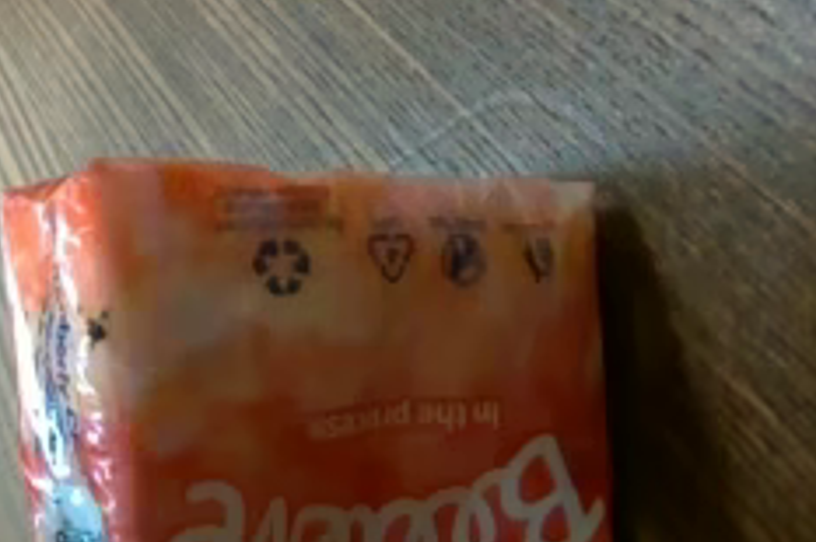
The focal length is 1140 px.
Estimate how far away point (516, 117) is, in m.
0.121
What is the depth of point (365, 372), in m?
0.091
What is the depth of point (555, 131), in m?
0.117
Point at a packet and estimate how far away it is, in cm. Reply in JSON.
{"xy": [313, 351], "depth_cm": 8.9}
